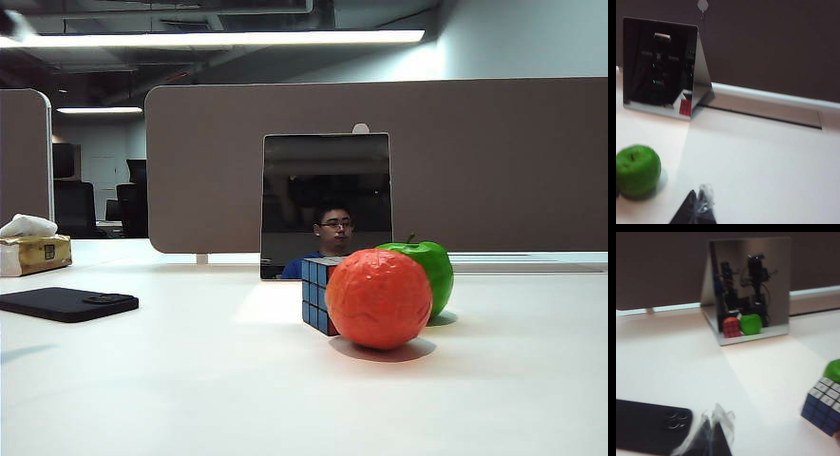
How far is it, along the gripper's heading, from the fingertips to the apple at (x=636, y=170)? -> About 6.7 inches.
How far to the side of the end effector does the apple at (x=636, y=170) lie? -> Left 4.8 inches.
